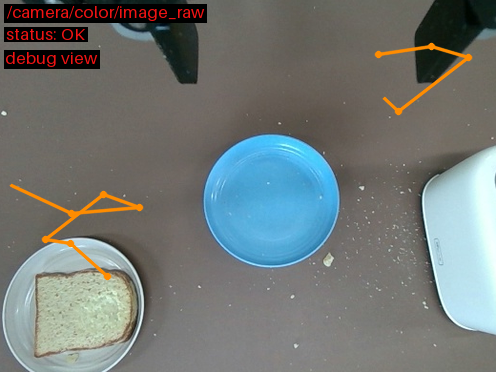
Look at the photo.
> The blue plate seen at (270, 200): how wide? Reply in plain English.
The physical width of the blue plate seen at (270, 200) comes out to 19.8cm.
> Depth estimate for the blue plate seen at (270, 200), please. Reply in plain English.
In this image, the depth of the blue plate seen at (270, 200) is roughly 55.8cm.
